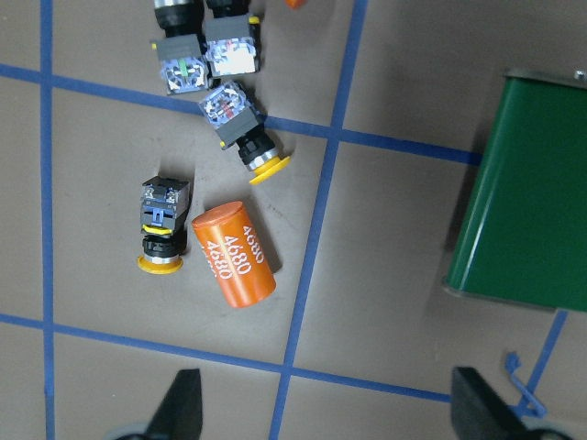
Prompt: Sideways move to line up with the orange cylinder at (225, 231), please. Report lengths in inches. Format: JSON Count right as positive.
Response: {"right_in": -2.7}

